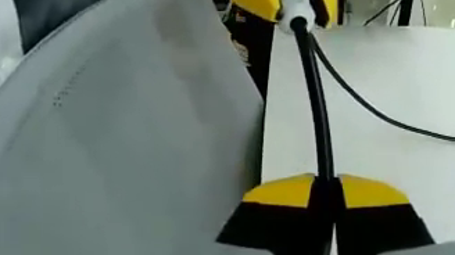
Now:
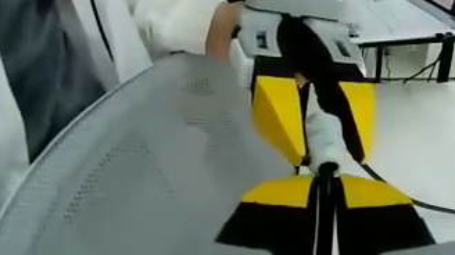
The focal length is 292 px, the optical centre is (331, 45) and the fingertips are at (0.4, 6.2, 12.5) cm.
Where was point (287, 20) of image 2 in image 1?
out of view
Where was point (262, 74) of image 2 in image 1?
out of view
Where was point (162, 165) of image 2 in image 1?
[143, 72]
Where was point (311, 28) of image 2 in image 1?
out of view
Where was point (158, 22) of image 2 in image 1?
out of view
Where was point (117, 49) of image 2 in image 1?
out of view
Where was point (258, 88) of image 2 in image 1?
out of view
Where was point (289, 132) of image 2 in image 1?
out of view
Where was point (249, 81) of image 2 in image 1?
out of view
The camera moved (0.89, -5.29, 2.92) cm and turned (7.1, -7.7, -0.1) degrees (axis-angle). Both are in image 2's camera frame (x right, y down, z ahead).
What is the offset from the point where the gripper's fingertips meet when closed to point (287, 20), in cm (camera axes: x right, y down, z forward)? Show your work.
In image 1: out of view, so can't triangulate
Depth by eye ≈ 22.7 cm
Right of the camera = (x - centre x) · depth / focal length = (287 - 331) · 22.7 / 292 = -3.4 cm
Down from the camera = (y - centre y) · depth / focal length = (20 - 45) · 22.7 / 292 = -1.9 cm
From the fingertips = (right, down, depth) - fingertips = (-3.4, -1.9, 22.7) - (0.4, 6.2, 12.5) = (-3.8, -8.1, 10.2) cm
Between the fingers? no
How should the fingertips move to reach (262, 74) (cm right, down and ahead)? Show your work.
In image 1: out of view, so can't triangulate
Depth by eye ≈ 16.4 cm
Right of the camera = (x - centre x) · depth / focal length = (262 - 331) · 16.4 / 292 = -3.9 cm
Down from the camera = (y - centre y) · depth / focal length = (74 - 45) · 16.4 / 292 = 1.6 cm
From the fingertips = (right, down, depth) - fingertips = (-3.9, 1.6, 16.4) - (0.4, 6.2, 12.5) = (-4.3, -4.6, 3.9) cm
Between the fingers? no
